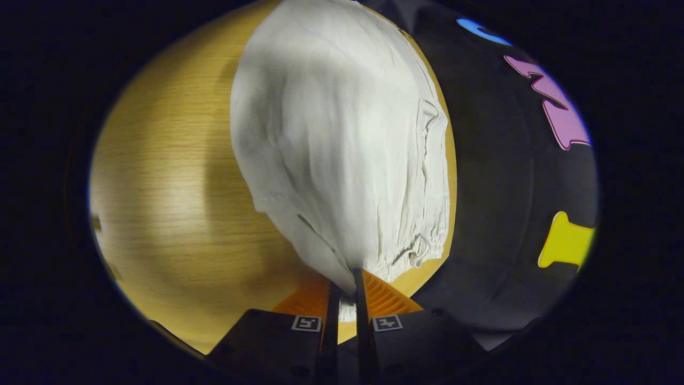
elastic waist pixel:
x=422, y=251
